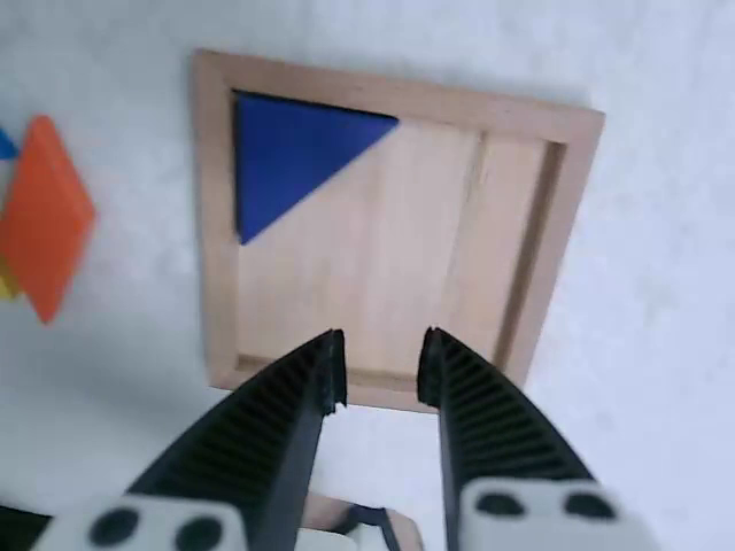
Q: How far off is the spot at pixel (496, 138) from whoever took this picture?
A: From where the picture was taken, the spot at pixel (496, 138) is about 16.2 cm away.
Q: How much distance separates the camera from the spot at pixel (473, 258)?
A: The estimated depth of the spot at pixel (473, 258) from the camera is 18.1 cm.
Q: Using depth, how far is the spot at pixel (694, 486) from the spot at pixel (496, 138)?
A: The Euclidean distance from the spot at pixel (694, 486) to the spot at pixel (496, 138) measures 18.4 cm.
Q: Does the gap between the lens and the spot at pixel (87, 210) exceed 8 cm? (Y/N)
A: Y
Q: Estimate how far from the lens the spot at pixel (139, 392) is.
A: Looking through the camera, the spot at pixel (139, 392) is about 21.3 cm away.
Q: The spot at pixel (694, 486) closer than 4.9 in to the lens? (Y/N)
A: N
